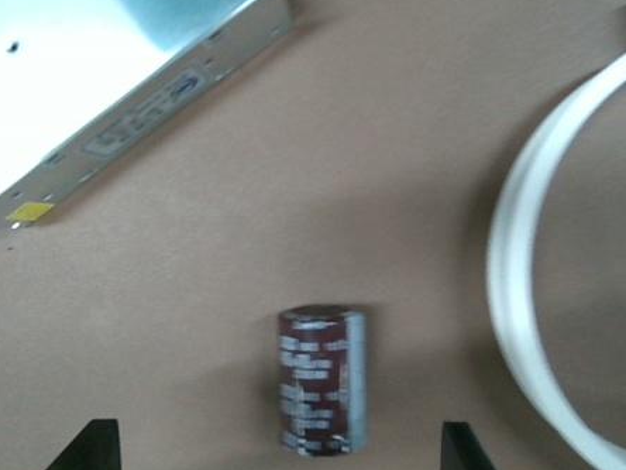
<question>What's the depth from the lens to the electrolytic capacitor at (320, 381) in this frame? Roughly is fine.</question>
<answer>18 centimeters.</answer>
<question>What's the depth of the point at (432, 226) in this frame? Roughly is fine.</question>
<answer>20 centimeters.</answer>
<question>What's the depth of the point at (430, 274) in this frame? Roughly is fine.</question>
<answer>20 centimeters.</answer>
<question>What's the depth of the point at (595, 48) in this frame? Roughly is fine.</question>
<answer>19 centimeters.</answer>
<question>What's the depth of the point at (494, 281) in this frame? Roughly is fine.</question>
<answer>19 centimeters.</answer>
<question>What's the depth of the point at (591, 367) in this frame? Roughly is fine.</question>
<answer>20 centimeters.</answer>
